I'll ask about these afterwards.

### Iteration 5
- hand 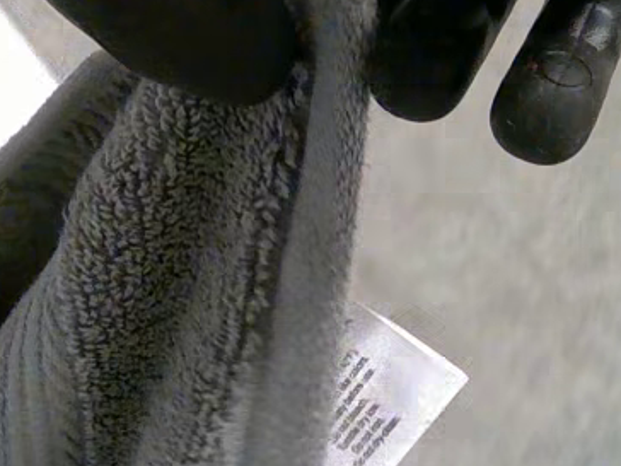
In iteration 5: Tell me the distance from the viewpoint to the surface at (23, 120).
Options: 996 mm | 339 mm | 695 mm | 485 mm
695 mm

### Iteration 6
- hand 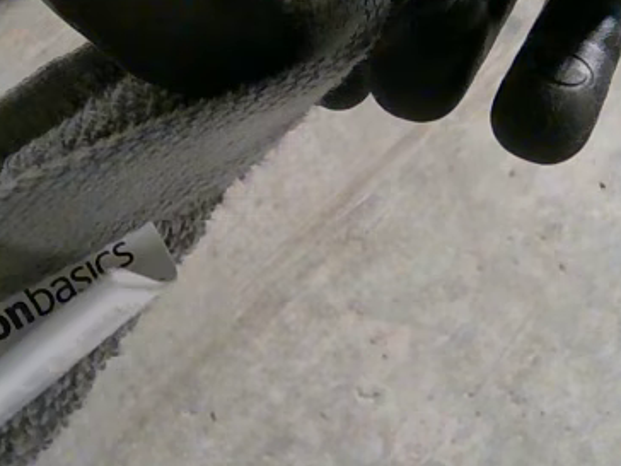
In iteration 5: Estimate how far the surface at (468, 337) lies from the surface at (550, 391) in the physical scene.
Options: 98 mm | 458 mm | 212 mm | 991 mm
98 mm
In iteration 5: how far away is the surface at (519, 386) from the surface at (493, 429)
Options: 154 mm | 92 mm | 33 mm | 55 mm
55 mm
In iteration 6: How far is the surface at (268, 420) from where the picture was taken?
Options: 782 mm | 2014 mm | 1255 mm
782 mm
